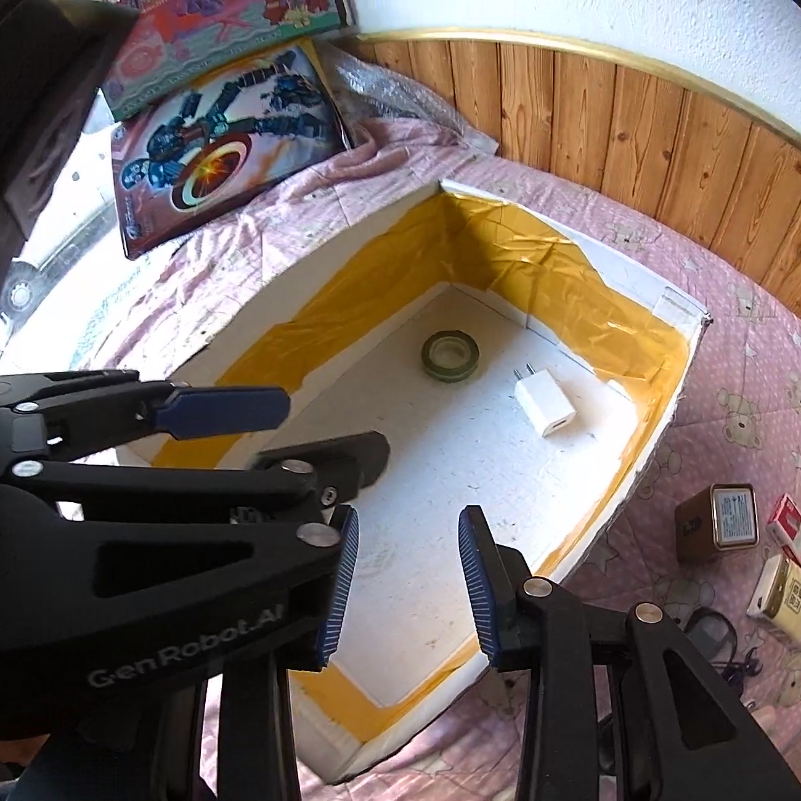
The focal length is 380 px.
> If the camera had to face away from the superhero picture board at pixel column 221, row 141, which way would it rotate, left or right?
Right.
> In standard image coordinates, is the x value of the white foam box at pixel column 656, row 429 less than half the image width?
No.
